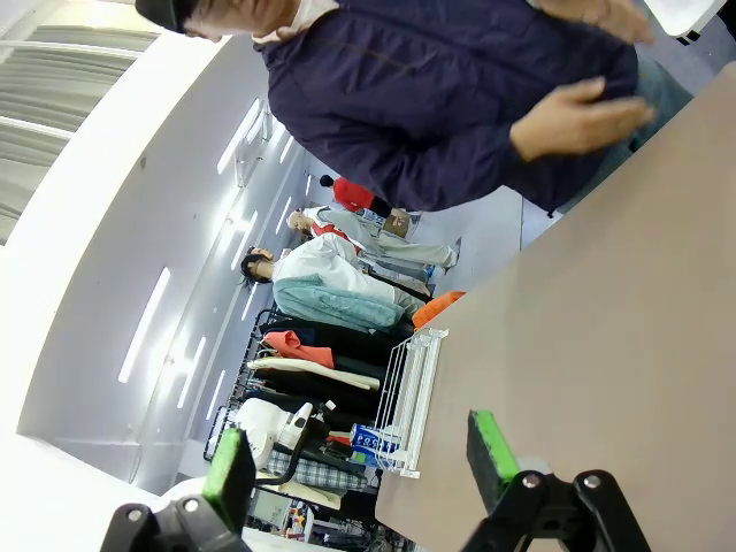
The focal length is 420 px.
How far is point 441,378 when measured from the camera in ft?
3.260

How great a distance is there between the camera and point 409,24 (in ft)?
1.774

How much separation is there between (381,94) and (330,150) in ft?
0.425

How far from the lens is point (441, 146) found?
61.8cm

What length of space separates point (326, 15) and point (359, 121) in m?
0.186

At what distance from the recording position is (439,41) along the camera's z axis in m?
0.540

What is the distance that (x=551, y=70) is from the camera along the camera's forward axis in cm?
52.4

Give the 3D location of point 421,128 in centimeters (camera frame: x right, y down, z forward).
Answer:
(9.2, -24.8, 61.2)

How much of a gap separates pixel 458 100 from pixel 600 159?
26.8 centimetres

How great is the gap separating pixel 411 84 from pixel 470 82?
0.089 m

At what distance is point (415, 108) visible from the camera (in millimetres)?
587

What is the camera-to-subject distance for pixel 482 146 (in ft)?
1.854

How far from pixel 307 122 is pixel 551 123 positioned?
0.381 m

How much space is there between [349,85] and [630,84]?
0.461 meters

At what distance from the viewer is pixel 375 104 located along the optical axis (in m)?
0.598

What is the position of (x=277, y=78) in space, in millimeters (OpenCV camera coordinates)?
(-140, -350, 631)

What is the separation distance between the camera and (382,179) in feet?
2.182

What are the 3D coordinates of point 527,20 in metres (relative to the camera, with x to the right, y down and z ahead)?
(0.245, -0.398, 0.497)
